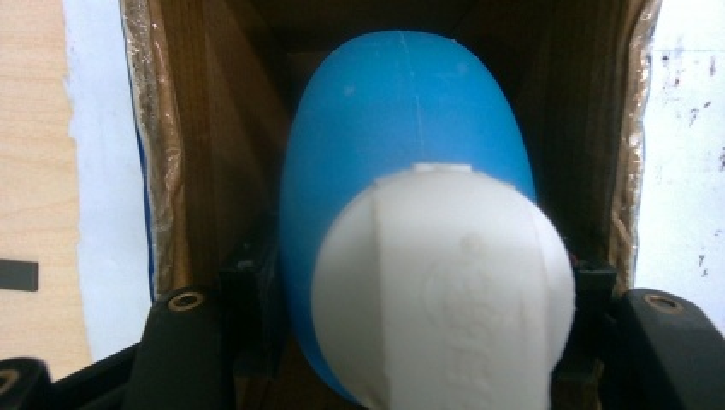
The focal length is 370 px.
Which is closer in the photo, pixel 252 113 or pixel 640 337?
pixel 640 337

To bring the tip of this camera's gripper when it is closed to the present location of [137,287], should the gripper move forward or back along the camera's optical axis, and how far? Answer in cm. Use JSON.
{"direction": "forward", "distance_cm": 13.7}

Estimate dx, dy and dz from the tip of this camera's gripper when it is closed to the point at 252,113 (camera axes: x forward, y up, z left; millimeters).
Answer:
(21, 41, 50)

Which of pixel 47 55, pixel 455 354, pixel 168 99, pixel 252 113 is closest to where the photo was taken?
pixel 455 354

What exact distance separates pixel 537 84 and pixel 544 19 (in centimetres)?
1.7

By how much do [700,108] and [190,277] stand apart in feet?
1.02

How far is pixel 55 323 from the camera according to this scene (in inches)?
10.26

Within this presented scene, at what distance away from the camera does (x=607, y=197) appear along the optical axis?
78 millimetres

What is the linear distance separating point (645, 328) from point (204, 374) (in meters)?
0.07

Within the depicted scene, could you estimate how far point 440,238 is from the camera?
5.5cm

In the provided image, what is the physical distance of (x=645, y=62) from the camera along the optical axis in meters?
0.07

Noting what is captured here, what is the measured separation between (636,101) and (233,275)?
0.09 metres

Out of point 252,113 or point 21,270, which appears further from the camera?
point 21,270

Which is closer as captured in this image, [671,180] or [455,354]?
[455,354]

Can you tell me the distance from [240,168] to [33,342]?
28.2cm

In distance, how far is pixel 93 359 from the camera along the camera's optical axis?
261 millimetres

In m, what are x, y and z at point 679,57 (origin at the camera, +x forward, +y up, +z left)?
(0.234, 0.094, -0.201)

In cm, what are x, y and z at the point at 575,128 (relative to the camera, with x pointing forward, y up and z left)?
(8.8, 1.8, -5.1)

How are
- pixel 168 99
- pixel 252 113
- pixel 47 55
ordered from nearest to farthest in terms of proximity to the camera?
pixel 168 99, pixel 252 113, pixel 47 55

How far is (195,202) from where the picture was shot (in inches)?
3.39

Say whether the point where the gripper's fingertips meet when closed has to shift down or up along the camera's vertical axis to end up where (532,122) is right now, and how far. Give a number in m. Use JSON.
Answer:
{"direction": "up", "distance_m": 0.029}

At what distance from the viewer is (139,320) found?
0.25m

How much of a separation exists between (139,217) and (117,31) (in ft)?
0.39

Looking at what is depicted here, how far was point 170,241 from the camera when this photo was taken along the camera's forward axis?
0.258ft

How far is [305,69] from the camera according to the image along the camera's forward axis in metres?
0.22

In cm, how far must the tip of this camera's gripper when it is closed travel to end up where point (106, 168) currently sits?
22.0

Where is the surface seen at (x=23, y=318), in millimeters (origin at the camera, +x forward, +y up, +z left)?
(260, -80, 240)
